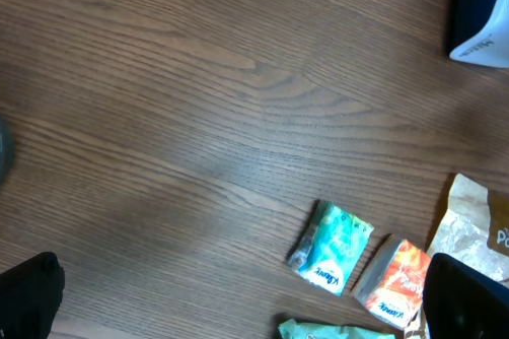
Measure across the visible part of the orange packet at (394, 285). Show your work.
Physical size ≈ 7.5 cm
Edge pixels: (375, 314), (419, 250)
Size in the image = √((419 − 375)² + (314 − 250)²) = 78 px
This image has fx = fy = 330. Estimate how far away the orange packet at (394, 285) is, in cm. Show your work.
Distance = focal length × physical size ÷ size in the image = 330 × 7.5 ÷ 78 = 31.7 cm
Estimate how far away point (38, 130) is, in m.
0.298
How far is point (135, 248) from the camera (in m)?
0.306
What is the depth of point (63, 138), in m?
0.301
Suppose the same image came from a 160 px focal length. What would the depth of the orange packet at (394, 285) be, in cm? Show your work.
Distance = focal length × physical size ÷ size in the image = 160 × 7.5 ÷ 78 = 15.4 cm
